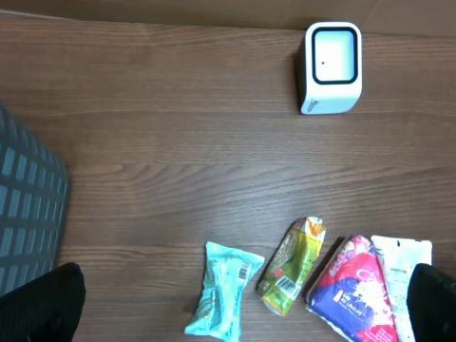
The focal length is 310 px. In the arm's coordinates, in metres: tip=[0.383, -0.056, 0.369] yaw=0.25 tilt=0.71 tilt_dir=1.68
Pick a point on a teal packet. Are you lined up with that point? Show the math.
Teal packet: pixel (224, 304)
Going straight down, the gripper lands at: (211, 255)
Offset right in the picture ≈ 0.019 m
Offset up in the picture ≈ -0.063 m
Picture right, in the arm's axes = (cos(yaw), sin(yaw)) = (cos(0.25), sin(0.25)) = (0.969, 0.247)
Picture up, in the arm's axes = (-sin(yaw), cos(yaw)) = (-0.247, 0.969)
Move = offset right × picture right + offset up × picture up = 0.019 × (0.969, 0.247) + (-0.063) × (-0.247, 0.969) = (0.034, -0.056) m
New position = tip + move = (0.383, -0.056) + (0.034, -0.056) = (0.417, -0.112) m
Distance to move = √(0.034² + (-0.056)²) = 0.066 m
Lined up (within 0.02 m)? 0.066 ≥ 0.02, so no
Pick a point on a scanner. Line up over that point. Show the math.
Scanner: pixel (332, 69)
Going straight down, the gripper lands at: (211, 255)
Offset right in the picture ≈ 0.172 m
Offset up in the picture ≈ 0.275 m
Picture right, in the arm's axes = (cos(yaw), sin(yaw)) = (cos(0.25), sin(0.25)) = (0.969, 0.247)
Picture up, in the arm's axes = (-sin(yaw), cos(yaw)) = (-0.247, 0.969)
Move = offset right × picture right + offset up × picture up = 0.172 × (0.969, 0.247) + 0.275 × (-0.247, 0.969) = (0.099, 0.309) m
New position = tip + move = (0.383, -0.056) + (0.099, 0.309) = (0.482, 0.253) m
Distance to move = √(0.099² + 0.309²) = 0.324 m
Lined up before the move (within 0.02 m)? 0.324 ≥ 0.02, so no
